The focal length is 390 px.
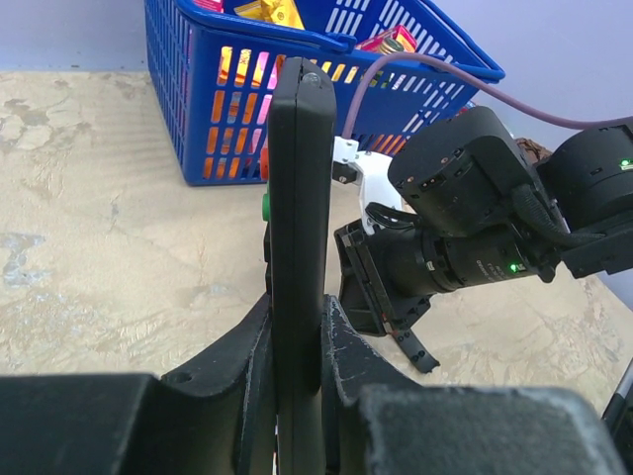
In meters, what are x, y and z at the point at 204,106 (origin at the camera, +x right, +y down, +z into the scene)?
(-0.108, -0.122, 0.350)

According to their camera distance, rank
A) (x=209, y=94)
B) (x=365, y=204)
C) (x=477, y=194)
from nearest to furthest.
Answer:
(x=477, y=194) → (x=365, y=204) → (x=209, y=94)

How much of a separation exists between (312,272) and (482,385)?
0.410m

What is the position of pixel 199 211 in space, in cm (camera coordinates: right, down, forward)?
(-13.6, -3.2, 42.5)

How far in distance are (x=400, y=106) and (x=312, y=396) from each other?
41.1 cm

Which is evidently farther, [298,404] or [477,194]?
[477,194]

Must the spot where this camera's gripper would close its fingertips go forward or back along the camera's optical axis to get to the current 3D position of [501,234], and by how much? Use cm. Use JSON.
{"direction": "forward", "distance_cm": 9.7}

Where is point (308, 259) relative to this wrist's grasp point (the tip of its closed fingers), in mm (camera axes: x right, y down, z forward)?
(5, -20, -55)

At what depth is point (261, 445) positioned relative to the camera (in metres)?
0.086

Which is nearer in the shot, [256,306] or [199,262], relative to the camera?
[256,306]

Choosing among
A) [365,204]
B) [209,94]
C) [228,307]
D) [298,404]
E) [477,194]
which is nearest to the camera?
[298,404]

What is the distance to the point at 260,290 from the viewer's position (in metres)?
0.394

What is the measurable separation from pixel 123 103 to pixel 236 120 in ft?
0.683

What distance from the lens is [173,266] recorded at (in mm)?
372

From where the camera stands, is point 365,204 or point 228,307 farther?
point 228,307

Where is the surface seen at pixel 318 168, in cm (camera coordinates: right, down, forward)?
(-0.1, -1.5, 8.1)

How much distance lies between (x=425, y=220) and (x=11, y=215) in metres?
0.358

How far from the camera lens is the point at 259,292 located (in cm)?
39.1

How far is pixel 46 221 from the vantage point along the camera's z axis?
1.149 ft

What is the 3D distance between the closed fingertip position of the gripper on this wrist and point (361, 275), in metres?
0.175

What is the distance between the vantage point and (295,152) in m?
0.078

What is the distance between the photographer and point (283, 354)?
105mm

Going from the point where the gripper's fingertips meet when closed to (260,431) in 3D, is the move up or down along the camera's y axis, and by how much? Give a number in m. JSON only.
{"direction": "down", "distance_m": 0.017}

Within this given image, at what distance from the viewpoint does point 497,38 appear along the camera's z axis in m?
0.735

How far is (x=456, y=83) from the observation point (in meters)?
0.451

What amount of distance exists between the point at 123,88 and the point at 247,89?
0.833 ft

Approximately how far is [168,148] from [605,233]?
44.2 cm
